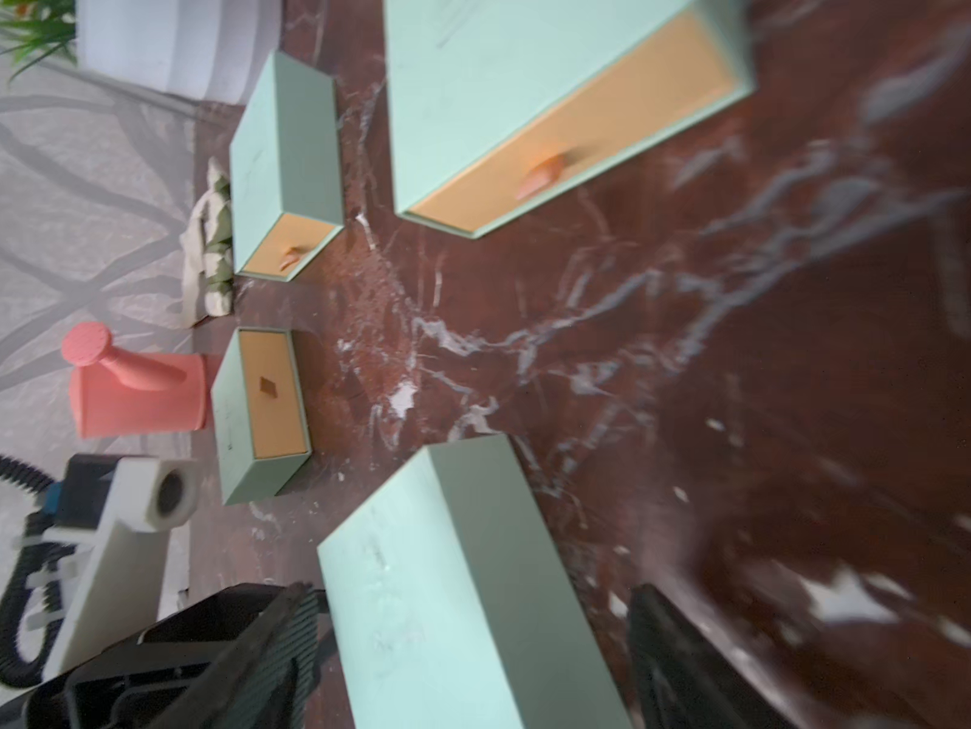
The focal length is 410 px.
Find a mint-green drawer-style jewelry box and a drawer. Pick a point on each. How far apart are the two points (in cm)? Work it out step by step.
Mint-green drawer-style jewelry box: pixel (465, 636), depth ≈ 10.8 cm
Drawer: pixel (672, 77), depth ≈ 8.5 cm
Difference across the image ≈ 12.9 cm
Depth difference = 10.8 - 8.5 = 2.3 cm
Total distance = √(difference across the image² + depth difference²) = √(12.9² + 2.3²) = 13.1 cm
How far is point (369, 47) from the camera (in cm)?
22.0
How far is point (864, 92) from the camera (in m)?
0.08
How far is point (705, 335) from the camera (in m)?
0.10
